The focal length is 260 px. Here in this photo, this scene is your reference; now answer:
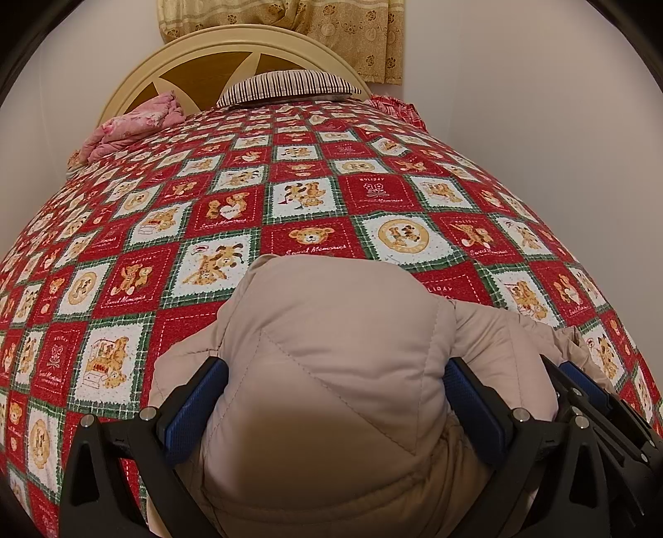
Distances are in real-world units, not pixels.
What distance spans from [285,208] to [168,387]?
235 mm

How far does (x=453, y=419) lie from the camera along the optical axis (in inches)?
3.34

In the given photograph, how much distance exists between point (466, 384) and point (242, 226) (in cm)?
25.4

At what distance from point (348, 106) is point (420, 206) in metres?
0.86

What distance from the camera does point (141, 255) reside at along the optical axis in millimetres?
226

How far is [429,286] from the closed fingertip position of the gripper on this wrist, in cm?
11.6

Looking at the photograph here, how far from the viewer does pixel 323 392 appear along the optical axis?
74 millimetres

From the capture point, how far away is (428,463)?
0.238 ft

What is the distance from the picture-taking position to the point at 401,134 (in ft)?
1.81

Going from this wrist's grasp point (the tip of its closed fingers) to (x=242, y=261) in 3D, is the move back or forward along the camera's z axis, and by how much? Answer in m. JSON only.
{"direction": "forward", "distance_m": 0.093}

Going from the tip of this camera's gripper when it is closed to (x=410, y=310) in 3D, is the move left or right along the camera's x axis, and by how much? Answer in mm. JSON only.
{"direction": "right", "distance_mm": 29}

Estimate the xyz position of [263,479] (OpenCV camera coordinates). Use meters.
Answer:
(-0.023, 0.064, 0.064)

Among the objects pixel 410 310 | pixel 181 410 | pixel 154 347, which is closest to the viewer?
pixel 181 410

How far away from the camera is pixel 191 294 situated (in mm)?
195

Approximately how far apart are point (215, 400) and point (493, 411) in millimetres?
100

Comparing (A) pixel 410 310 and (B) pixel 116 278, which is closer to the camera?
(A) pixel 410 310

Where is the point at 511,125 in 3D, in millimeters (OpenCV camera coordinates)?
(942, -844, 905)

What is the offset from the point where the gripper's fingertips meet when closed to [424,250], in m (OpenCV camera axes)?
(0.089, -0.068, 0.105)

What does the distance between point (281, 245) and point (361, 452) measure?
0.20m

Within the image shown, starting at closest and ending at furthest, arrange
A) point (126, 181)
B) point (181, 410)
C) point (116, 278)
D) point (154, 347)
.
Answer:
point (181, 410) < point (154, 347) < point (116, 278) < point (126, 181)

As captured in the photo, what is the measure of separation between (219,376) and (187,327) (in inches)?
4.23

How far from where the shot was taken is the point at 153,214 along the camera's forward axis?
27.9 cm

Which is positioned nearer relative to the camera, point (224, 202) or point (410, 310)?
point (410, 310)

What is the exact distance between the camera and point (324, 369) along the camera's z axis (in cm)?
7.8

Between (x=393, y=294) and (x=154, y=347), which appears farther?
(x=154, y=347)

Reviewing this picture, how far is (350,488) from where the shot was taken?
0.212 feet

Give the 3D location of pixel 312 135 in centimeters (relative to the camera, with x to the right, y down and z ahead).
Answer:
(-4.7, -33.3, 50.1)
